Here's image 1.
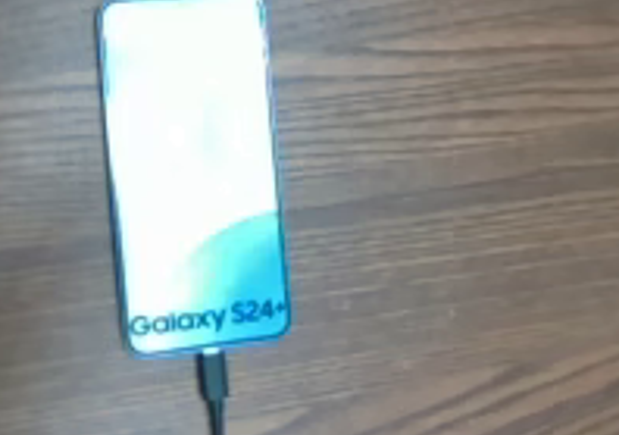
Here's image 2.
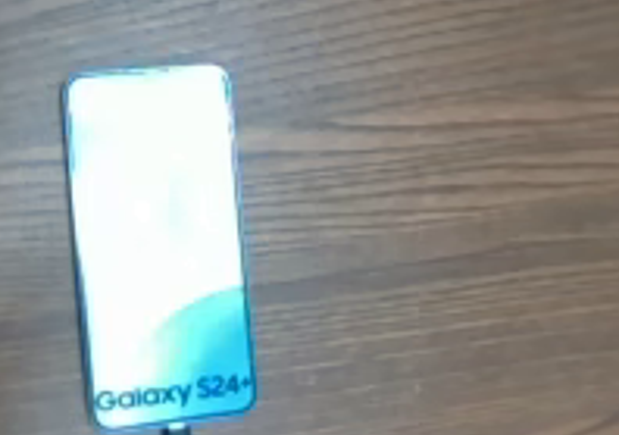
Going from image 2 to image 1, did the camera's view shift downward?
yes
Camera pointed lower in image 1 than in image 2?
yes
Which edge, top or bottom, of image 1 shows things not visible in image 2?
bottom
